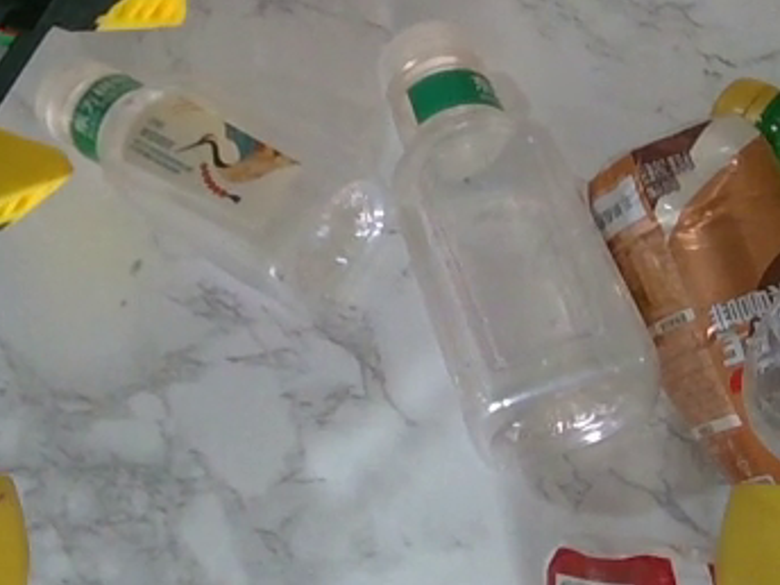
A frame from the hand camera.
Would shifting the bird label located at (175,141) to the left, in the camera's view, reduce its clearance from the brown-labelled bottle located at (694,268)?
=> no
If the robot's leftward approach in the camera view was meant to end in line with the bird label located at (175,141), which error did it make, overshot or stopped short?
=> stopped short
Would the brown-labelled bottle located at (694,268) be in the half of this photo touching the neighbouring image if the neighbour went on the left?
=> no
